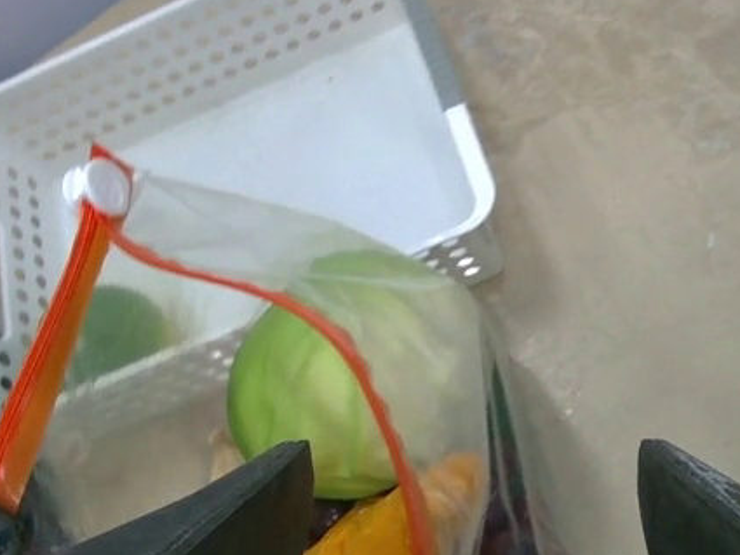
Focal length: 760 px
Q: The spot at (410, 148) or the spot at (453, 96), farther from camera? Tell me briefly.
A: The spot at (410, 148).
Q: Which would the camera see as farther away: the spot at (317, 37) or the spot at (662, 185)? Tell me briefly.
A: The spot at (317, 37), I'd say.
Q: Please tell me the depth of the spot at (103, 395) as seen from the camera. Give it in mm. Tell me briefly.
A: Looks like 403 millimetres.
Q: Depth reading at the spot at (206, 390)? Give it in mm. Tell me briefly.
A: Looks like 452 millimetres.
Q: From this vantage point, how far off is the spot at (401, 234)? Give it in mm. Answer in a sentence.
A: Its depth is about 442 millimetres.
